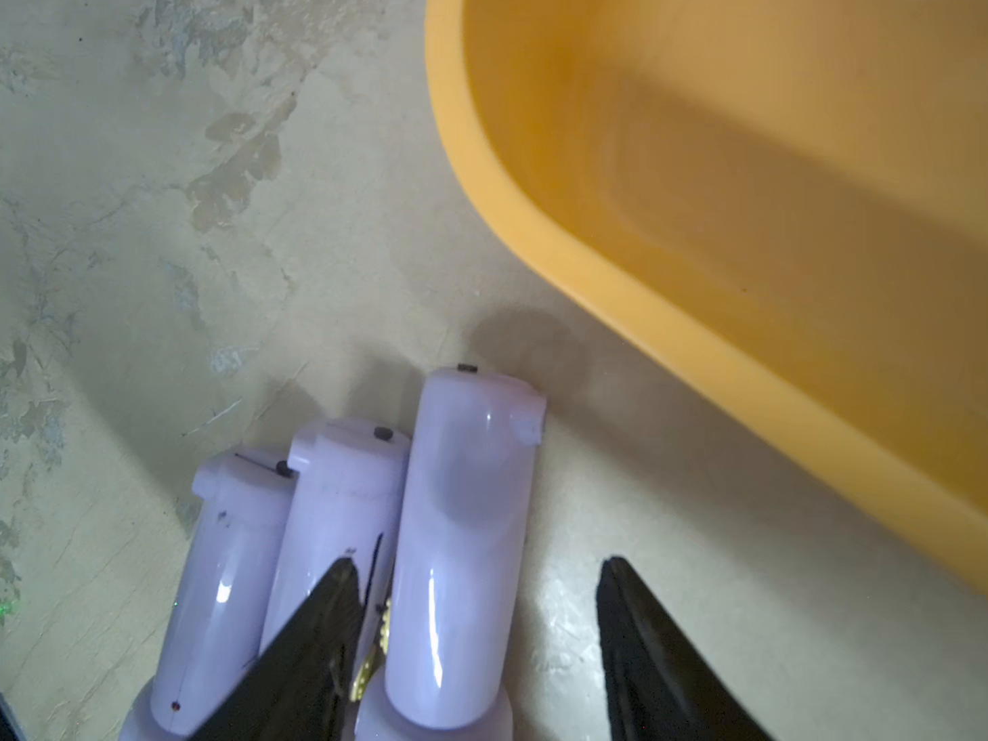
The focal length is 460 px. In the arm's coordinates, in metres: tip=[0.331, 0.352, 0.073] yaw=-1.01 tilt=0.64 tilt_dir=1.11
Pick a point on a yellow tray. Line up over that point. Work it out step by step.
Yellow tray: pixel (796, 141)
Where the gripper would land: (533, 526)
Offset right in the image ~ 0.071 m
Offset up in the image ~ 0.100 m
Image right, in the arm's axes = (cos(yaw), sin(yaw)) = (cos(-1.01), sin(-1.01)) = (0.532, -0.847)
Image up, in the arm's axes = (-sin(yaw), cos(yaw)) = (0.847, 0.532)
Move = offset right * image right + offset up * image up = 0.071 * (0.532, -0.847) + 0.100 * (0.847, 0.532) = (0.122, -0.007) m
New position = tip + move = (0.331, 0.352) + (0.122, -0.007) = (0.453, 0.345) m
Length of the move = sqrt(0.122**2 + (-0.007)**2) = 0.122 m
Lined up already (within 0.02 m)? 0.122 >= 0.02, so no
